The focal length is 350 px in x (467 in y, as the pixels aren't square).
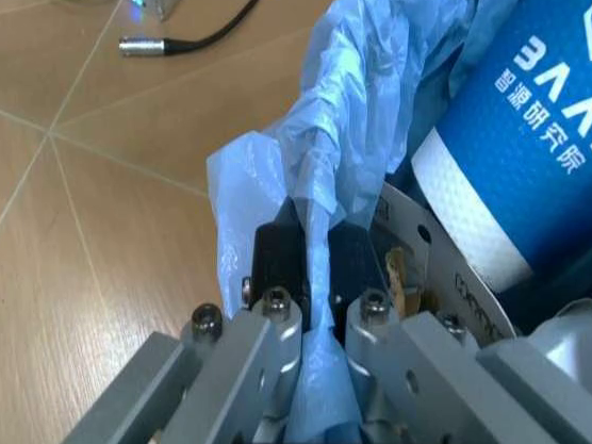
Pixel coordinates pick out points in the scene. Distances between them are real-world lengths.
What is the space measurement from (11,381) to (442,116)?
348 mm

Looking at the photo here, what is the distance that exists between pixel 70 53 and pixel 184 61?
0.13 metres

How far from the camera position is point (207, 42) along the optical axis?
1.398 ft

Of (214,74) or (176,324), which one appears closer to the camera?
(176,324)

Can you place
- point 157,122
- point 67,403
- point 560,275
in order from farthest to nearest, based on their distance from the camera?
point 157,122
point 67,403
point 560,275

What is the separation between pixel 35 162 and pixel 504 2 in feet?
1.29

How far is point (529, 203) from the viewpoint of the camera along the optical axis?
145 millimetres

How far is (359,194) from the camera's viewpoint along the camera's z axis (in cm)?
13.4

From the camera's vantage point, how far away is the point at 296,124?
0.365 feet

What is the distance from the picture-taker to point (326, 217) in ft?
0.34

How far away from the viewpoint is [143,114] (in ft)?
1.24

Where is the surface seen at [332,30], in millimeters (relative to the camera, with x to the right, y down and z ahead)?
(12, -46, 111)

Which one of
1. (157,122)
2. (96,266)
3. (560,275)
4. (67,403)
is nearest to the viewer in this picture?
(560,275)

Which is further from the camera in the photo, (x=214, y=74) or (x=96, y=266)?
(x=214, y=74)

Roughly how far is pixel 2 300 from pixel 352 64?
0.34 meters

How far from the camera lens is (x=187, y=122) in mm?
389

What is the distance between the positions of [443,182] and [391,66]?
67 millimetres

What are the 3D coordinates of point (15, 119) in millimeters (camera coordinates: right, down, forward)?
(-290, -79, 341)

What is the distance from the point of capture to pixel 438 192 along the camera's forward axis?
0.562 ft

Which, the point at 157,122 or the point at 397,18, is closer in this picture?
the point at 397,18

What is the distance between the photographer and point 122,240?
0.33 m

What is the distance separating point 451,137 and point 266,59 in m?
0.33

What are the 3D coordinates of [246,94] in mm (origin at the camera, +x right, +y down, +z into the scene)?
(-61, -118, 423)
